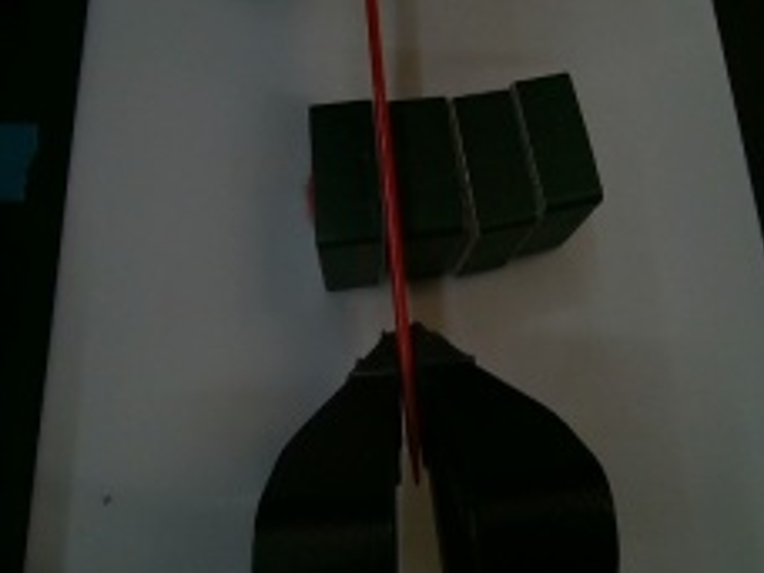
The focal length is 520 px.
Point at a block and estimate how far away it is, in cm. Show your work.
Position in the image: (500, 202)
Edge pixels: (465, 183), (532, 181)
Size in pixels = √((532 − 465)² + (183 − 181)²) = 67 px
Actual size ≈ 1.9 cm
Distance from the camera = focal length × actual size / size in pixels = 520 × 1.9 / 67 = 14.7 cm
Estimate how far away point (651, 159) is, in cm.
19.2
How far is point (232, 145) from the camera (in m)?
0.182
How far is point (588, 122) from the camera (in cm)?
19.4
